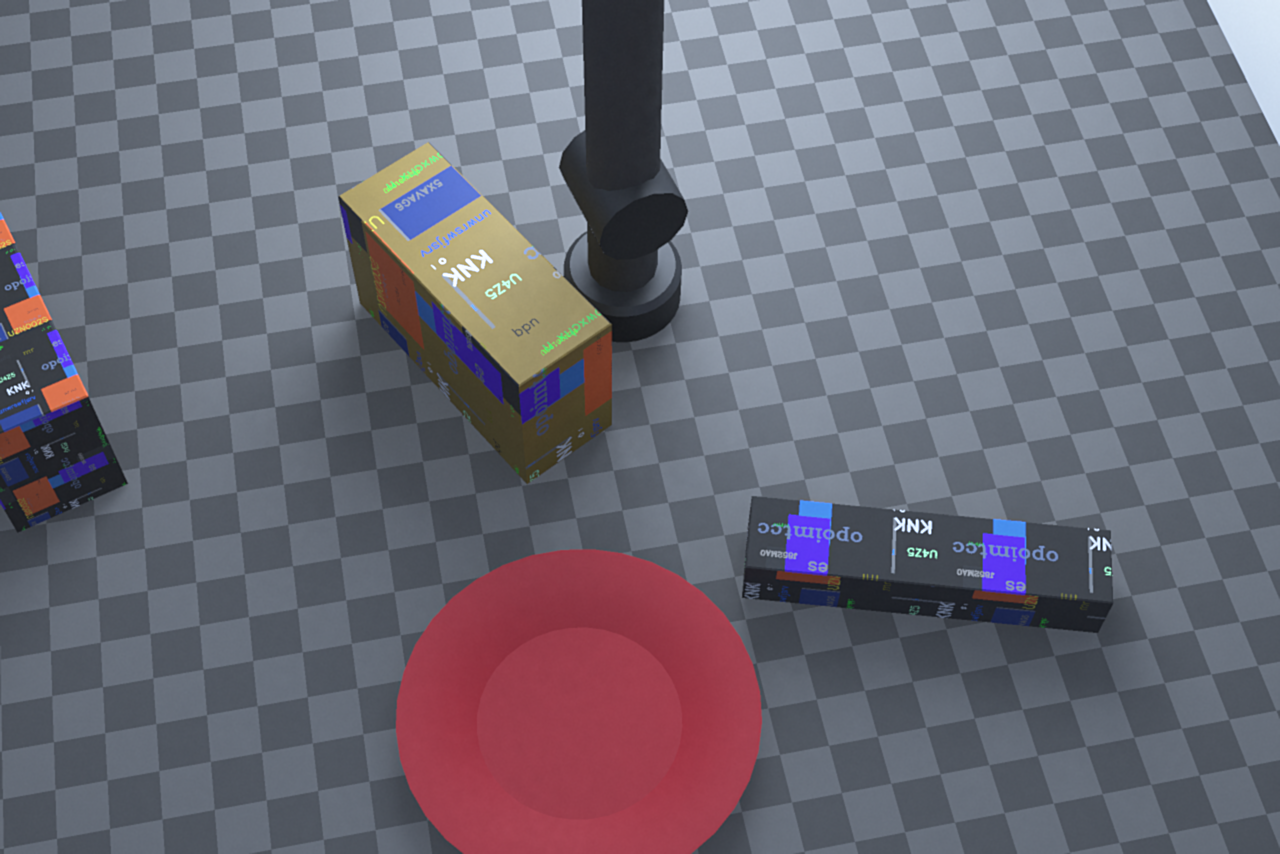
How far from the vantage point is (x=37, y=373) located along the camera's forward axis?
0.973 m

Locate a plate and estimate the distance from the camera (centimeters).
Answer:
(579, 710), 97.2 centimeters

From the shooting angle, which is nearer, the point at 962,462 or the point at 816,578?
the point at 816,578

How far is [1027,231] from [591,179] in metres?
0.307

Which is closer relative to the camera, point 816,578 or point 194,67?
point 816,578

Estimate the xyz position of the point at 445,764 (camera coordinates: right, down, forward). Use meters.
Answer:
(-0.101, 0.175, 0.947)

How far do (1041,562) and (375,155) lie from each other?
498mm

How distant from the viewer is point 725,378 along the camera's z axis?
108.9 centimetres

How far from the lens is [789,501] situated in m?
1.002

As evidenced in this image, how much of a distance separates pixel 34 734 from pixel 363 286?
0.316m

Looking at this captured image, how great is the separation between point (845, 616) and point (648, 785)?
14.8 centimetres

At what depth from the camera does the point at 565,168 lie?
1.029 meters

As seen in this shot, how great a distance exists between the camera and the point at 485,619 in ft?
3.251

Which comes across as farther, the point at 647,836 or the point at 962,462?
the point at 962,462

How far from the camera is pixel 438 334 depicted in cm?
102.2

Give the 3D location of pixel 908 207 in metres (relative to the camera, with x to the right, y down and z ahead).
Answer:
(0.170, -0.139, 1.159)

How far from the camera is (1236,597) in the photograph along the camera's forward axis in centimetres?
101.6

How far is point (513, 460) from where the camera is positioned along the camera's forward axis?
41.07 inches
